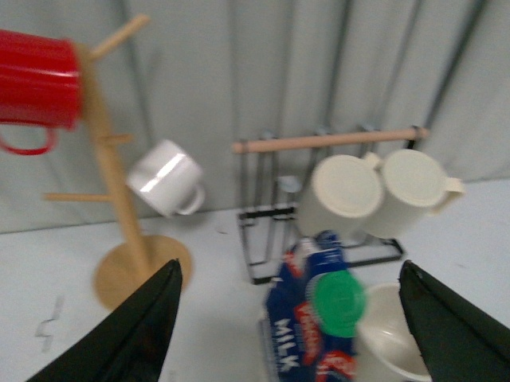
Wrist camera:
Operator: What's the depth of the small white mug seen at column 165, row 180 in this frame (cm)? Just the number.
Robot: 33.9
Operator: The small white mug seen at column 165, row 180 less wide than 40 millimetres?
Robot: no
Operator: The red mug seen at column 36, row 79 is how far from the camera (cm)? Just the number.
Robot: 21.2
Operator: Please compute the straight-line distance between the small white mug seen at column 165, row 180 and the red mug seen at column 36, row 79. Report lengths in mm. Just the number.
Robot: 151
